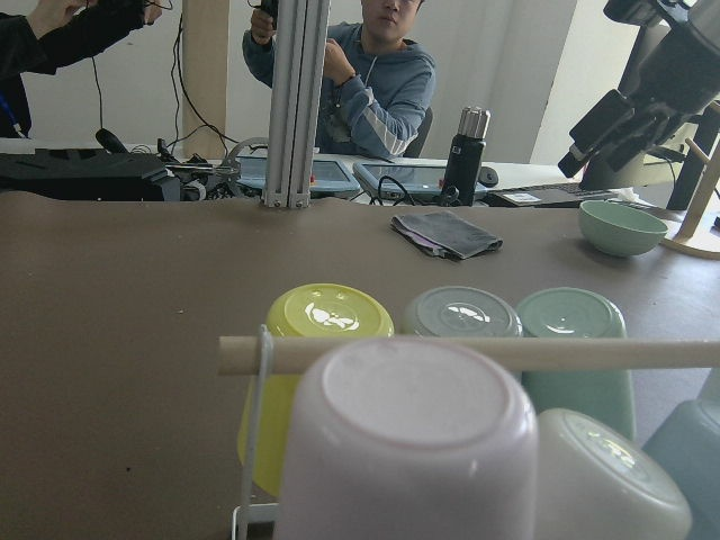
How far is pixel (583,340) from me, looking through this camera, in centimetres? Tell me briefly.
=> Pixel (583,340) is at a depth of 21.1 centimetres.
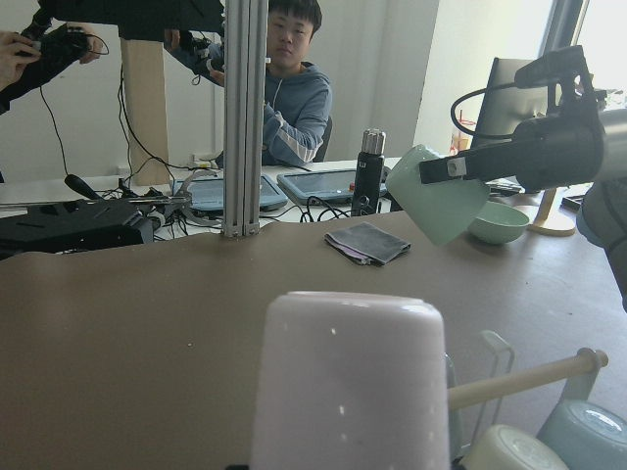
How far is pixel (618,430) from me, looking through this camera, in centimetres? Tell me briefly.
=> Pixel (618,430) is at a depth of 30.4 centimetres.
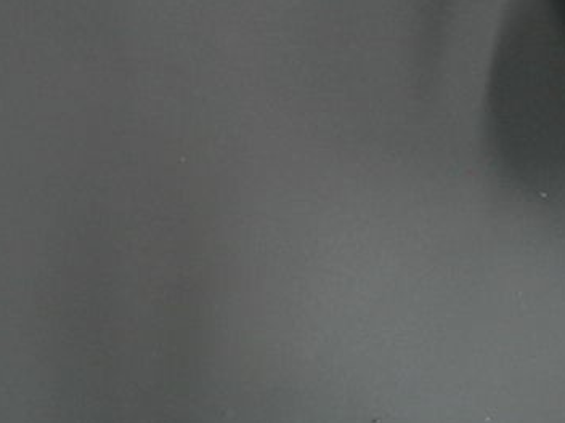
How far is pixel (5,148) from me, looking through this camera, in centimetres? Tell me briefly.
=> Pixel (5,148) is at a depth of 24.1 centimetres.
